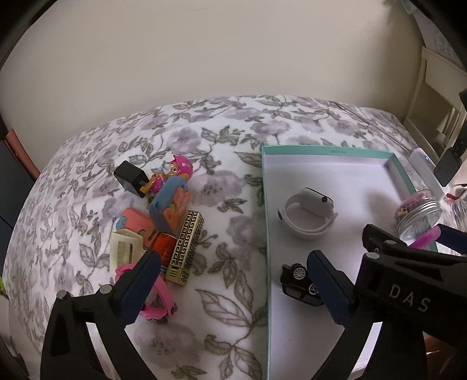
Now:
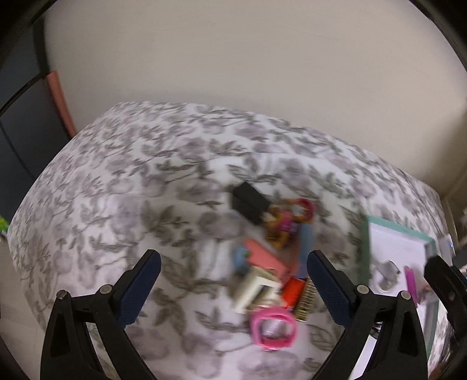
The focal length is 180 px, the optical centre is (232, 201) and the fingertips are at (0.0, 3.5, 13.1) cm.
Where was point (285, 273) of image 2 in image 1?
[154, 231]
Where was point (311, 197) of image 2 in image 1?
[200, 155]
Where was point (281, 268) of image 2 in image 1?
[150, 227]
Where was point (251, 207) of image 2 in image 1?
[127, 181]
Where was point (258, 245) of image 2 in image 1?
[133, 212]
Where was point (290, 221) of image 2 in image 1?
[162, 181]
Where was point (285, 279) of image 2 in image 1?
[153, 236]
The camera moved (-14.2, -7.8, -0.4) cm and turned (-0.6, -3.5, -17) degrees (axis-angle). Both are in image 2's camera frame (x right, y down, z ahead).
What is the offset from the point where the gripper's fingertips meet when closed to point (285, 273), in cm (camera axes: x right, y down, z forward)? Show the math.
Match in image 1: (154, 231)
Lens distortion: too large to triangulate
Depth ≈ 19.1 cm
Right of the camera ≈ 6.1 cm
Down from the camera ≈ 8.4 cm
From the fingertips = (right, down, depth) - fingertips = (6.1, 8.4, 19.1) - (0.0, 3.5, 13.1) = (6.1, 4.9, 6.0) cm
If I closed now, would that point be between the fingertips? no
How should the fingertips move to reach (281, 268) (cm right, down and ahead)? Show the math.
Match in image 1: (150, 227)
Lens distortion: too large to triangulate
Depth ≈ 19.5 cm
Right of the camera ≈ 5.7 cm
Down from the camera ≈ 7.9 cm
From the fingertips = (right, down, depth) - fingertips = (5.7, 7.9, 19.5) - (0.0, 3.5, 13.1) = (5.7, 4.4, 6.4) cm
If I closed now, would that point be between the fingertips? no
